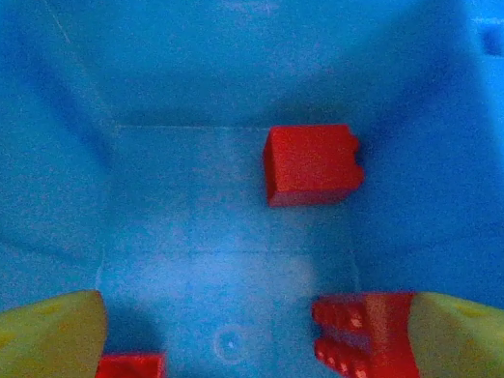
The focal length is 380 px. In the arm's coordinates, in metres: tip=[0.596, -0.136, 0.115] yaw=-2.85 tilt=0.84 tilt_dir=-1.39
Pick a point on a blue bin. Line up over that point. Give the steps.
Blue bin: pixel (120, 75)
Where the gripper would land: (233, 315)
Gap right in the picture ≈ -0.053 m
Gap up in the picture ≈ 0.094 m
Picture right, in the arm's axes = (cos(yaw), sin(yaw)) = (cos(-2.85), sin(-2.85)) = (-0.958, -0.287)
Picture up, in the arm's axes = (-sin(yaw), cos(yaw)) = (0.287, -0.958)
Move = gap right × picture right + gap up × picture up = -0.053 × (-0.958, -0.287) + 0.094 × (0.287, -0.958) = (0.078, -0.075) m
New position = tip + move = (0.596, -0.136) + (0.078, -0.075) = (0.674, -0.211) m
Length of the move = √(0.078² + (-0.075)²) = 0.108 m
Lined up before the move (within 0.02 m)? 0.108 ≥ 0.02, so no
